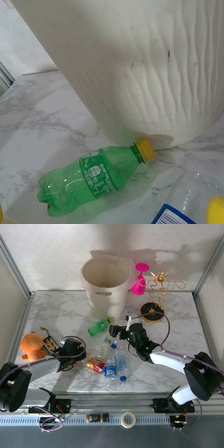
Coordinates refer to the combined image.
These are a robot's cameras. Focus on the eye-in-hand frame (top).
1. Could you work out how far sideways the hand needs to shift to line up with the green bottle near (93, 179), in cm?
1.4 centimetres left.
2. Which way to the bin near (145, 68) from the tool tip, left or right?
Right.
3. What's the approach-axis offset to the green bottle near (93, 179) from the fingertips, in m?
Approximately 0.134 metres.
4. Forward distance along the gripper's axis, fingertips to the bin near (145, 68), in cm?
Approximately 13.4 centimetres.
